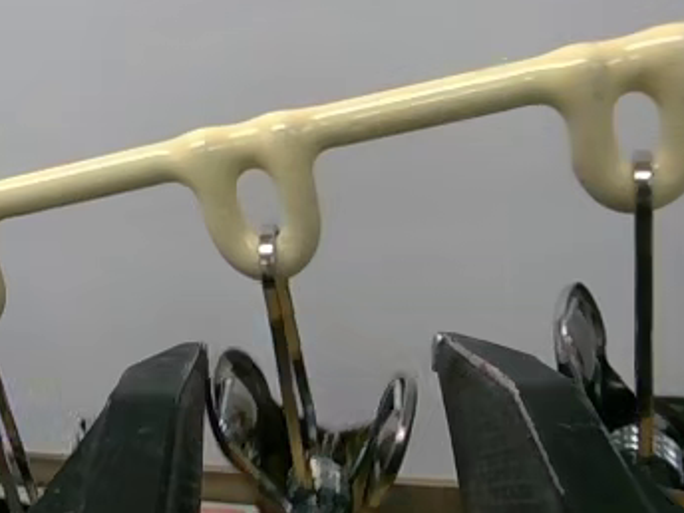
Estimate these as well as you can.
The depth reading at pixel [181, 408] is 3.2 in.
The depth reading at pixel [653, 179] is 4.2 in.
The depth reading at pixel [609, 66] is 4.2 in.
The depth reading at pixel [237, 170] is 4.6 in.
